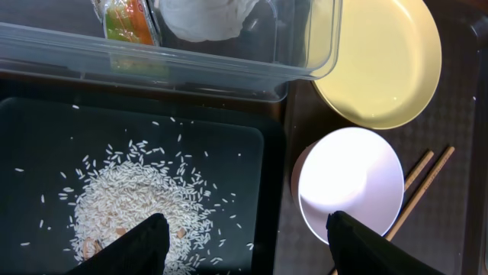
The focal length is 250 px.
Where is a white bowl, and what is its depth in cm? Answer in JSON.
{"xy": [351, 174], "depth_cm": 28.8}
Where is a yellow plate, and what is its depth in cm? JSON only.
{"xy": [378, 86], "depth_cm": 30.5}
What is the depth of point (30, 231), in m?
0.218
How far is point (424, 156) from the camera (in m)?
0.322
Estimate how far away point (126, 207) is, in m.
0.233
